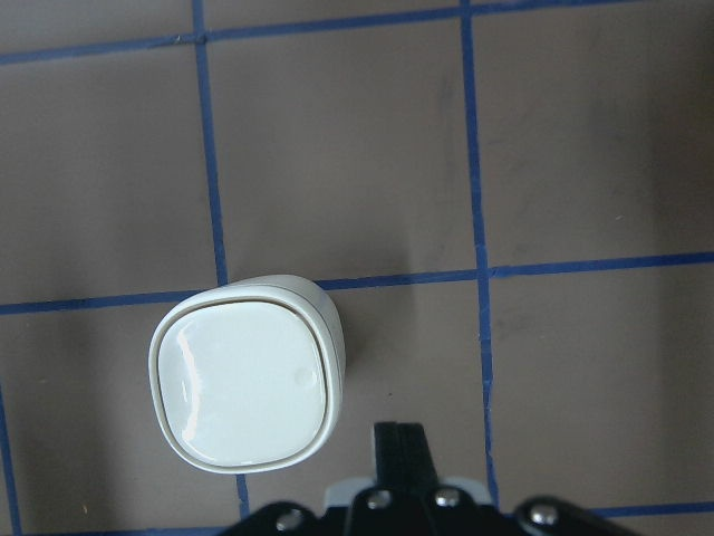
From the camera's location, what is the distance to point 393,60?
46.2 centimetres

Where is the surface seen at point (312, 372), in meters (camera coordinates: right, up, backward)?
(-0.035, -0.074, -0.356)

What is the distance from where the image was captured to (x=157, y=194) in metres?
0.481

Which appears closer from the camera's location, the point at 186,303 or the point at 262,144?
the point at 186,303

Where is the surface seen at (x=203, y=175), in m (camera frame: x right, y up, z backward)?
(-0.148, 0.082, -0.478)

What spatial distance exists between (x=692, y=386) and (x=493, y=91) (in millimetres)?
330

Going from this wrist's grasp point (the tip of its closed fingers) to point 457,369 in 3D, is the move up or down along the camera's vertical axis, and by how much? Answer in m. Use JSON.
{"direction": "down", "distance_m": 0.039}

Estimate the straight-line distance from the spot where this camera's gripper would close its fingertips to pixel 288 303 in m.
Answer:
0.208

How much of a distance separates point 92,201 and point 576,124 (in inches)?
17.75

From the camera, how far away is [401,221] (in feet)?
1.563

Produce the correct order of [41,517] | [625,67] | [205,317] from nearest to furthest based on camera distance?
1. [205,317]
2. [625,67]
3. [41,517]

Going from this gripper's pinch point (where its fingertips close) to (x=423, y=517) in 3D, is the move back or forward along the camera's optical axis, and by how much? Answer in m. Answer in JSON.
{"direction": "back", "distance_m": 0.052}

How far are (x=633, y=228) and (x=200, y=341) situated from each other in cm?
38.4

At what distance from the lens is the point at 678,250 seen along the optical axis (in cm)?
46.7

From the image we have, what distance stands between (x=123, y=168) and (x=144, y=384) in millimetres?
208

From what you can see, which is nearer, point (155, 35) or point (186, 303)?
point (186, 303)

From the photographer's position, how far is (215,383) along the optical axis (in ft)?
1.179

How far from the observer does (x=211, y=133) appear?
47.5cm

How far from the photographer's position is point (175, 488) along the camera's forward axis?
0.513 metres

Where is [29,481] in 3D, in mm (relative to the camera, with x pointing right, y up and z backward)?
(-339, -221, -519)

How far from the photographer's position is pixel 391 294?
1.586ft

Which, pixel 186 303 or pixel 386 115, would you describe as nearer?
pixel 186 303

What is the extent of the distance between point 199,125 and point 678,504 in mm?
577

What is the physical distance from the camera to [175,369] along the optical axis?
359 millimetres

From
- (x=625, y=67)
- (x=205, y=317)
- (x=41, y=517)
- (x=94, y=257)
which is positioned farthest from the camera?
(x=41, y=517)

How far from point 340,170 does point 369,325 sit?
14.7 centimetres

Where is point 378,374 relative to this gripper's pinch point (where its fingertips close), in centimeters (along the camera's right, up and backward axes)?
(0.3, -4.5, -33.2)
